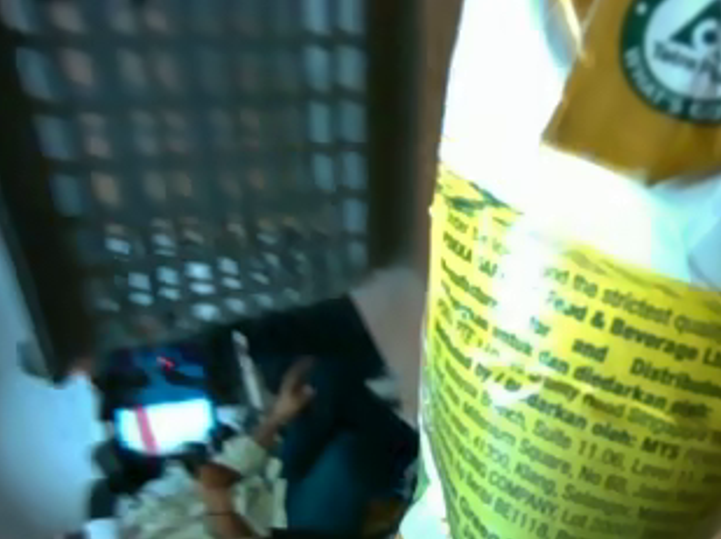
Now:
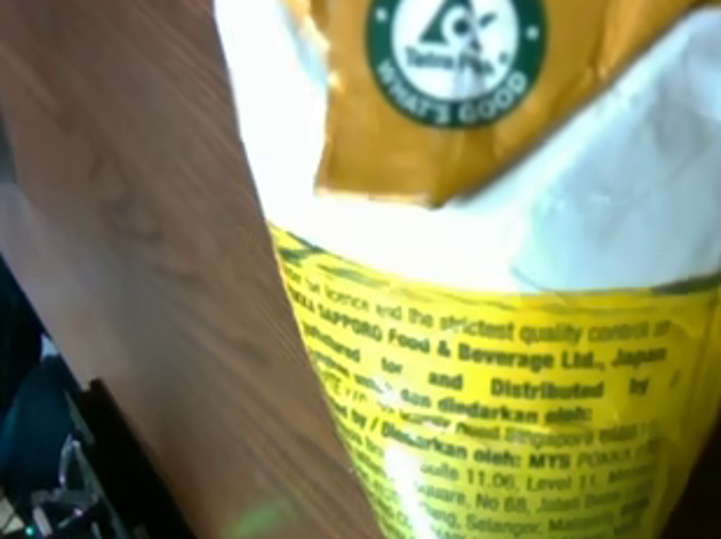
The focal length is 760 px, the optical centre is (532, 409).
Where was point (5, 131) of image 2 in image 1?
[418, 223]
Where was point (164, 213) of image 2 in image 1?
hidden
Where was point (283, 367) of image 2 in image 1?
hidden
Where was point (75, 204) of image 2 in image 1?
hidden
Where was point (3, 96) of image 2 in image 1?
[426, 198]
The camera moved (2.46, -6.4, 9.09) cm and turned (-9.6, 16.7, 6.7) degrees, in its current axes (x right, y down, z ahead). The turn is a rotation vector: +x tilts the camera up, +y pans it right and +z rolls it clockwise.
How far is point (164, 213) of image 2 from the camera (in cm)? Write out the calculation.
Same point in image 1: hidden, so can't triangulate
Depth ≈ 26.8 cm
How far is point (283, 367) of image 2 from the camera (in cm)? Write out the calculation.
Same point in image 1: hidden, so can't triangulate
Depth ≈ 23.0 cm
